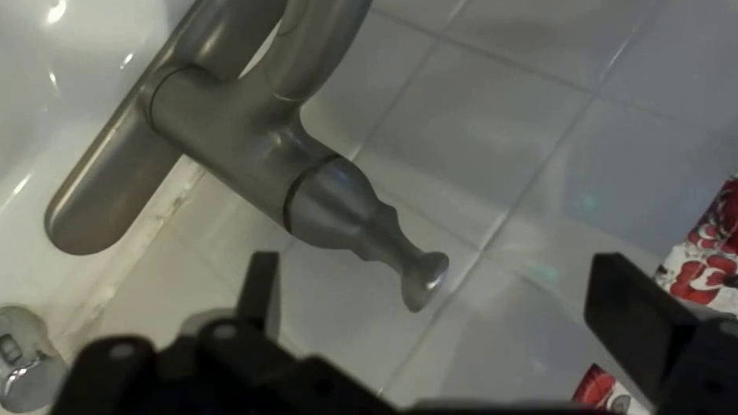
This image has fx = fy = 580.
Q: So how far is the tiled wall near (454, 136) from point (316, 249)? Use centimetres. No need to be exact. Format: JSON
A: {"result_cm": 11}
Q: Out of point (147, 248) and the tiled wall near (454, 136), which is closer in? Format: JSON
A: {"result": "tiled wall near (454, 136)"}
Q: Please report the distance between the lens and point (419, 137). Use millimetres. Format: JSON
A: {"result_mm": 378}
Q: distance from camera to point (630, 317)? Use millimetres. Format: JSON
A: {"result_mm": 143}
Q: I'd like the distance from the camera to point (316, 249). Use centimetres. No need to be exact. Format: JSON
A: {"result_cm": 38}
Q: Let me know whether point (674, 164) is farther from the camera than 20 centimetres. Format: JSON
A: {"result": true}
